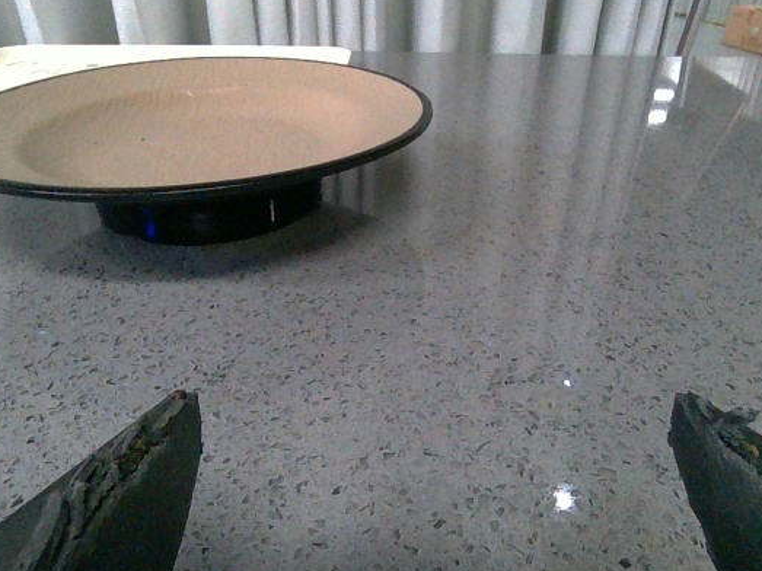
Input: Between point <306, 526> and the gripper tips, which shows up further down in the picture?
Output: point <306, 526>
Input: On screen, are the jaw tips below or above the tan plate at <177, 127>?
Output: below
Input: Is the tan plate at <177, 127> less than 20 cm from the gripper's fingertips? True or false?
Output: false
